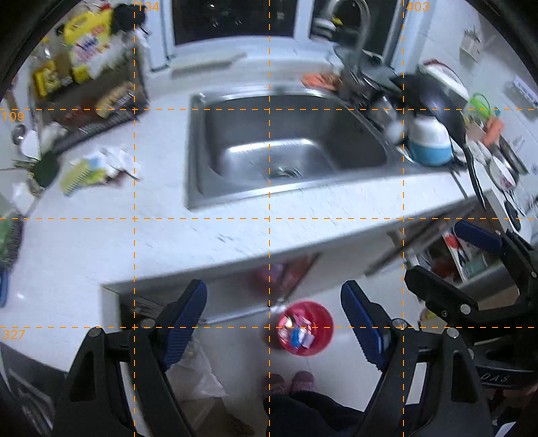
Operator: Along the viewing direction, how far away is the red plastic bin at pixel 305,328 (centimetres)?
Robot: 75.3 cm
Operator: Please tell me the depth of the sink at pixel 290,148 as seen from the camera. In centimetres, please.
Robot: 59.6 cm
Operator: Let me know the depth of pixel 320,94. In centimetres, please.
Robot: 48.2 cm
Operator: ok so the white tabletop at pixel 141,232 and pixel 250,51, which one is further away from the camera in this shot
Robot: Pixel 250,51
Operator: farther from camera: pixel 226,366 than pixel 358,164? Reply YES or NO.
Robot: YES
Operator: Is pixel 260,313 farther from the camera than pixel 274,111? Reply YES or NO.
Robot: YES
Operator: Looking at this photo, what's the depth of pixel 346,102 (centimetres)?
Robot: 47.2 cm
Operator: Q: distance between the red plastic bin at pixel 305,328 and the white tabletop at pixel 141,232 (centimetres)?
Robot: 73.2 cm
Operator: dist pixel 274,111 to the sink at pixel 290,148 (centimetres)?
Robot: 12.9 cm
